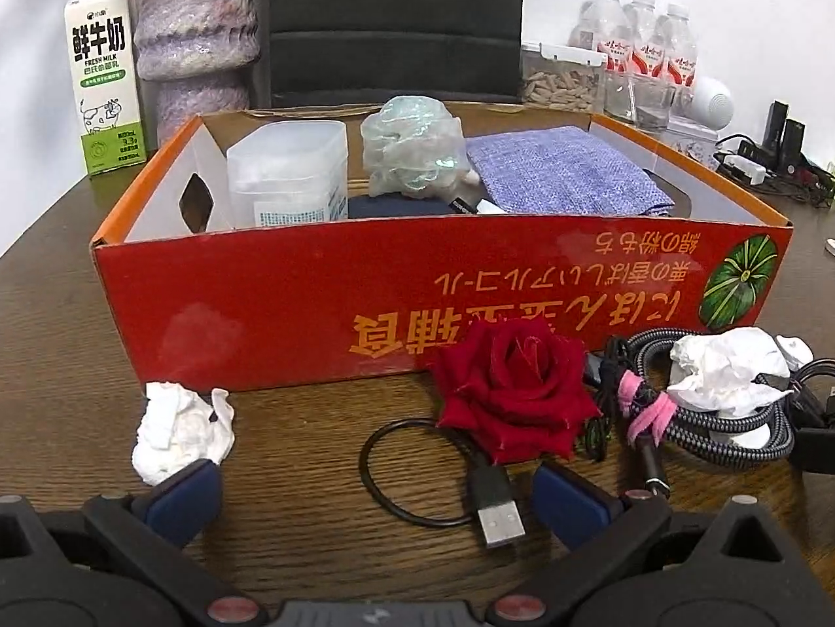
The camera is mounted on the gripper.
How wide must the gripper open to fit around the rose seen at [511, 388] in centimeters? 5 cm
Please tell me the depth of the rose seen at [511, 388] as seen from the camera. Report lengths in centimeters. 16 cm
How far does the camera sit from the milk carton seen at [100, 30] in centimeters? 37 cm
